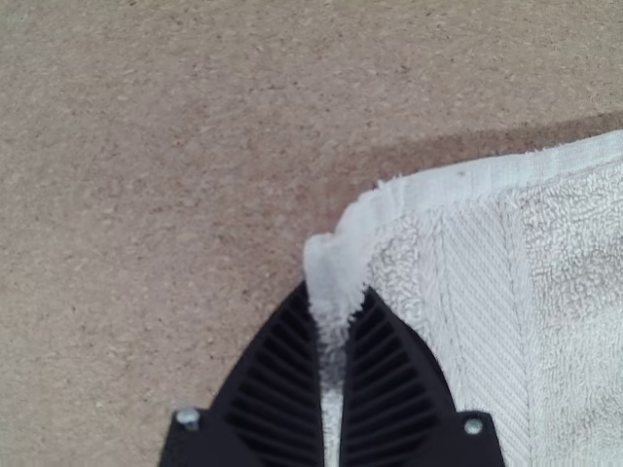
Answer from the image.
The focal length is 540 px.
So how far away from us is pixel (606, 67) in this picture? No need to be exact. Tell me briefly.
Answer:
12 cm, roughly.
The towel @ (574, 244): less than 20 cm from camera?
Answer:
Yes.
How far from the camera would you say pixel (125, 374) is? No need to be exact. Tell me briefly.
Answer:
Somewhere near 12 cm.
Need depth of pixel (207, 215) from the camera. No need to be exact. Answer in a sentence.
Answer:
I'd say 12 cm.
